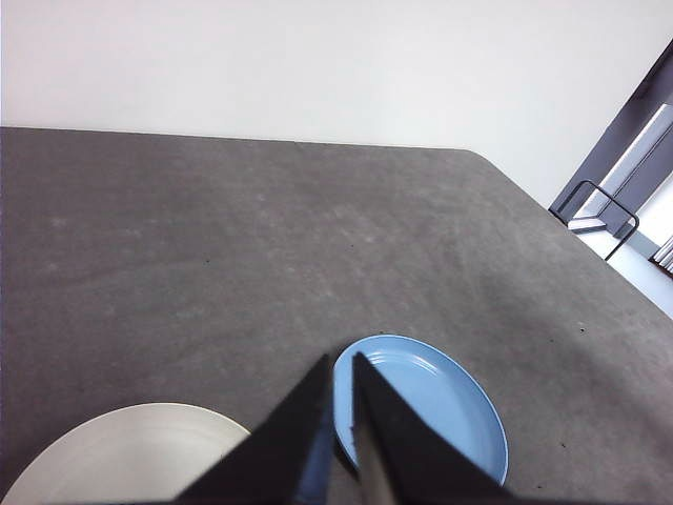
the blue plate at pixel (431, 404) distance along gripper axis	33.7 centimeters
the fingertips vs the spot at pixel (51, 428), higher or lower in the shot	higher
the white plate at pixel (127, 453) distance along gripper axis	19.7 centimeters
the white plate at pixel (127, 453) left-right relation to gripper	left
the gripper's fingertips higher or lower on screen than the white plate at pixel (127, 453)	higher
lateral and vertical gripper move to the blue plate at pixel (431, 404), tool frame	right 9.6 centimeters / down 27.5 centimeters
